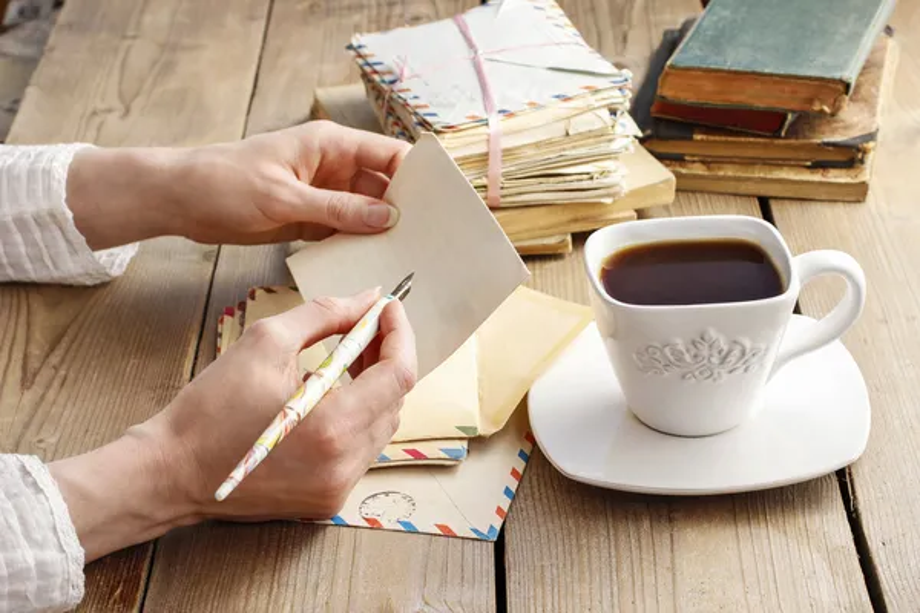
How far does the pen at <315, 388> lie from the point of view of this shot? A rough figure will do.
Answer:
73 cm
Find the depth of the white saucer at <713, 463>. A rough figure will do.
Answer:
80 cm
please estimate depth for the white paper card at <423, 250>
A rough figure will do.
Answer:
87 cm
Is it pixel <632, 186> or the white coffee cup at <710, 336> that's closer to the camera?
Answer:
the white coffee cup at <710, 336>
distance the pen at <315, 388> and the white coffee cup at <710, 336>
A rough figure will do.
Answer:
17 cm
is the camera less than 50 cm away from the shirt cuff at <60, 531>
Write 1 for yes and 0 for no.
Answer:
0
